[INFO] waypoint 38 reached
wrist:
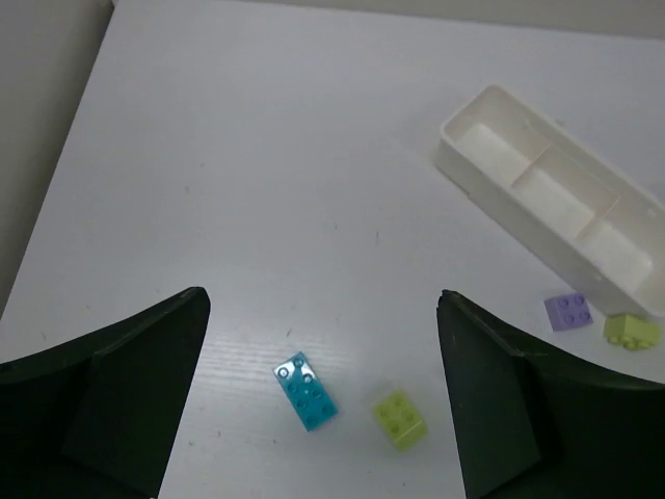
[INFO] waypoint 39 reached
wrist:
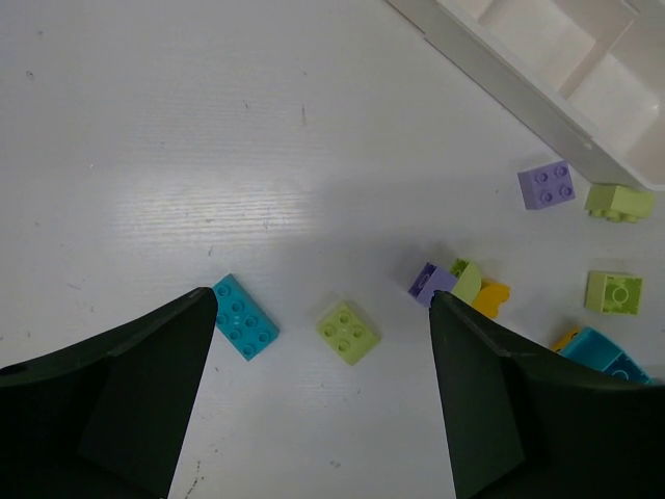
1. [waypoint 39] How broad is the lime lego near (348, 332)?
Roughly 4.6 cm
